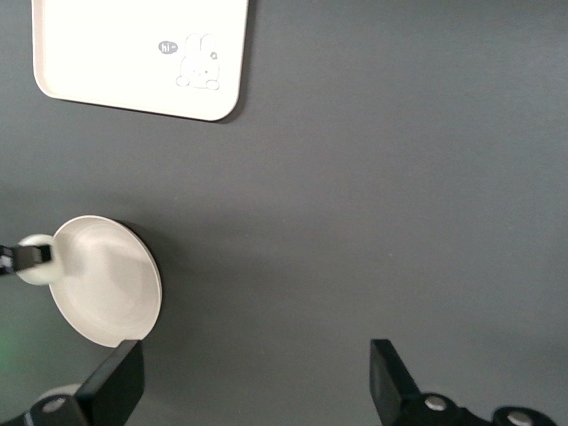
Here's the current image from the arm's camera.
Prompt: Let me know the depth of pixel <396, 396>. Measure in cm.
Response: Pixel <396, 396> appears at a camera distance of 11.4cm.

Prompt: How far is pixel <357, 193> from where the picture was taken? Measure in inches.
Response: Seen from the camera, pixel <357, 193> lies at a depth of 17.5in.

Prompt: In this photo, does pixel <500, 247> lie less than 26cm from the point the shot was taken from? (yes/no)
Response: No.

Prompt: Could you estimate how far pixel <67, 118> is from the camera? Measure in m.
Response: The camera is separated from pixel <67, 118> by 0.536m.

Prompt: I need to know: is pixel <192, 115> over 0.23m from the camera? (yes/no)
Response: Yes.

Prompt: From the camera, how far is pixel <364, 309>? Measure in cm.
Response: In this image, the depth of pixel <364, 309> is roughly 47.0cm.

